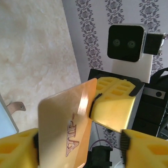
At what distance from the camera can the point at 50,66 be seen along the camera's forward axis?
456 millimetres

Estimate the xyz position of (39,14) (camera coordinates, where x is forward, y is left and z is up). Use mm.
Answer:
(434, 140, 223)

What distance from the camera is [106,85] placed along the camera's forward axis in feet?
0.45

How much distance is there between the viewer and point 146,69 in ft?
0.56

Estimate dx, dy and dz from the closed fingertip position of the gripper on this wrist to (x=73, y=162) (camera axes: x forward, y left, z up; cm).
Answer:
(0.8, 0.6, -2.4)

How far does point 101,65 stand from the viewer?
697 mm

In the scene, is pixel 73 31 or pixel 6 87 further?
pixel 73 31

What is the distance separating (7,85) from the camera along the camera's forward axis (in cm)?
29.3

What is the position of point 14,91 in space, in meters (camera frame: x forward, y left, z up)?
(0.308, 0.159, -0.016)

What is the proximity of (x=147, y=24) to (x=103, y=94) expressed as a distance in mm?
589

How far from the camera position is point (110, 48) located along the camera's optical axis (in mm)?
177

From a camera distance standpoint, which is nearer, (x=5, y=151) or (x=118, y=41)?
(x=5, y=151)

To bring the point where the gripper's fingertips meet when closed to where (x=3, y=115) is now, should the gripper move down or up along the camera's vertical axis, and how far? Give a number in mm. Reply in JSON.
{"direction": "down", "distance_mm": 26}

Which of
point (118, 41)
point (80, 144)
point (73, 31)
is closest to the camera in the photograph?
point (80, 144)

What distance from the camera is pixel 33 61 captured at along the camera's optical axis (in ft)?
1.25

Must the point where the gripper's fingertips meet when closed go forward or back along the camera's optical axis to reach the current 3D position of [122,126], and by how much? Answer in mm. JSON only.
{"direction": "forward", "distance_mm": 21}

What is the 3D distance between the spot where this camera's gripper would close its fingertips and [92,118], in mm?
18

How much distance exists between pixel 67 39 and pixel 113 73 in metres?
0.47

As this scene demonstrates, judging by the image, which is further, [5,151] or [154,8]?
[154,8]

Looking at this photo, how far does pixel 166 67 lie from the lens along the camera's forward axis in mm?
610

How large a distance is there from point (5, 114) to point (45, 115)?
25.3cm

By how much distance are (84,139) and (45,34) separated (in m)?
0.42

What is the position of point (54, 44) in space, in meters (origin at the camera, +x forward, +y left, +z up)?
(0.497, 0.106, 0.144)

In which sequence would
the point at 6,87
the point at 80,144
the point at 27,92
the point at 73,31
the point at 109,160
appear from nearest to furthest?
1. the point at 80,144
2. the point at 6,87
3. the point at 27,92
4. the point at 109,160
5. the point at 73,31

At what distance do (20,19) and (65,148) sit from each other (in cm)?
37.0

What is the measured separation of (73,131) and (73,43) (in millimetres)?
657

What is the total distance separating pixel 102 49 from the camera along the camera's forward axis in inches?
26.44
